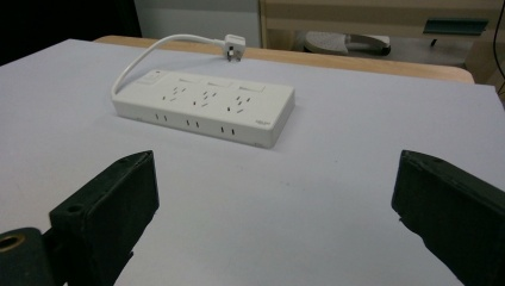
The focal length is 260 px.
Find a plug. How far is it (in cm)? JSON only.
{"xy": [234, 50], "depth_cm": 43.3}
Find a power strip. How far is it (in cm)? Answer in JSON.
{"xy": [236, 110], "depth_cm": 27.8}
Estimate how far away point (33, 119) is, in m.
0.343
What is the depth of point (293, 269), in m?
0.171
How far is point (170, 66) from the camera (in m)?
0.441
